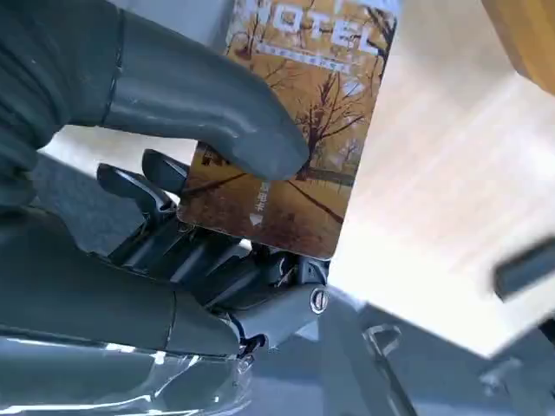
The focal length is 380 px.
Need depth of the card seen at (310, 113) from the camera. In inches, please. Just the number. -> 5.0
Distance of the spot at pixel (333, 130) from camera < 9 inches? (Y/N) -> Y
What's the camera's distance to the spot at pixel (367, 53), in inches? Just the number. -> 5.0
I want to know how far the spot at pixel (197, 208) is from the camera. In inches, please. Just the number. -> 5.2
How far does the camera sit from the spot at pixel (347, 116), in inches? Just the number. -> 5.0
